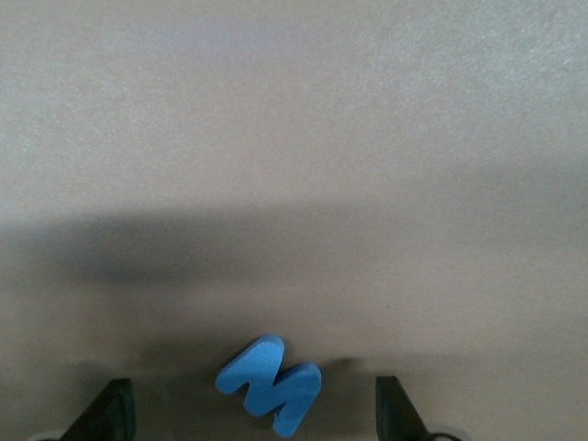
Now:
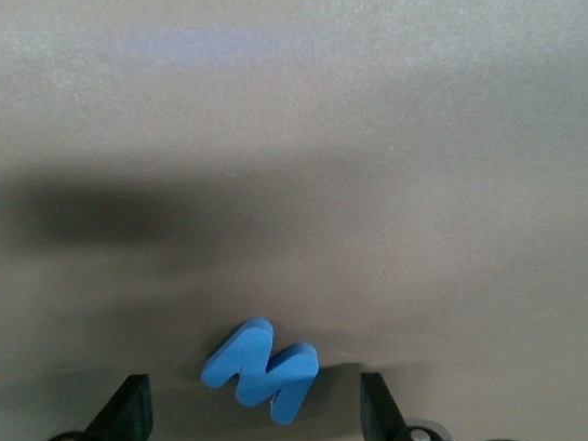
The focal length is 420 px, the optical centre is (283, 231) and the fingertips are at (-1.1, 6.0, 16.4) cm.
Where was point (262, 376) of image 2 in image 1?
[269, 388]
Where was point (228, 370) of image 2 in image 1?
[239, 379]
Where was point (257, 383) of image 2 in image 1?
[264, 394]
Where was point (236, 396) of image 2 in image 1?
[244, 404]
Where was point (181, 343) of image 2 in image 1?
[200, 350]
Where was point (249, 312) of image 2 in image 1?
[263, 329]
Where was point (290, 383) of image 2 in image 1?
[294, 397]
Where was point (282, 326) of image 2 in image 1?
[292, 345]
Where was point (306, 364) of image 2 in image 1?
[310, 381]
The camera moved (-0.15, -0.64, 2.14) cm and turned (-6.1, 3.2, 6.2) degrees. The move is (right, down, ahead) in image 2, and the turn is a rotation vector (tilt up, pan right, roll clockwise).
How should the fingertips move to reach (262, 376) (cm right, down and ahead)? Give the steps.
Same point in image 1: (269, 388)
Lens distortion: small
Corrected for the turn = (269, 388) rotated by (6.1, -3.2, -6.2) degrees = (261, 341)
Parallax in y = 341 - 376 = -35 px
Pixels from centre = 341 - 231 = 110 px
Depth = (focal length * move down - pixels from centre * move ahead) / parallax = (420 * (-0.64) - 110 * 2.14) / (-35) = (-268.8 - 235.4) / (-35) = -504.2 / (-35) = 14.4 cm
Right of the camera = (x - centre x) * depth / focal length = (262 - 283) * 14.4 / 420 = -0.7 cm
Down from the camera = (y - centre y) * depth / focal length = (376 - 231) * 14.4 / 420 = 5.0 cm
Offset = (right, down, depth) - fingertips = (-0.7, 5.0, 14.4) - (-1.1, 6.0, 16.4) = (0.4, -1.0, -2.0) cm
Between the fingers? maybe
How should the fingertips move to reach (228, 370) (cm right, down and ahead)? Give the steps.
Same point in image 1: (239, 379)
Lens distortion: small
Corrected for the turn = (239, 379) rotated by (6.1, -3.2, -6.2) degrees = (230, 336)
Parallax in y = 336 - 370 = -34 px
Pixels from centre = 336 - 231 = 105 px
Depth = (focal length * move down - pixels from centre * move ahead) / parallax = (420 * (-0.64) - 105 * 2.14) / (-34) = (-268.8 - 224.7) / (-34) = -493.5 / (-34) = 14.5 cm
Right of the camera = (x - centre x) * depth / focal length = (228 - 283) * 14.5 / 420 = -1.9 cm
Down from the camera = (y - centre y) * depth / focal length = (370 - 231) * 14.5 / 420 = 4.8 cm
Offset = (right, down, depth) - fingertips = (-1.9, 4.8, 14.5) - (-1.1, 6.0, 16.4) = (-0.8, -1.2, -1.9) cm
Between the fingers? maybe
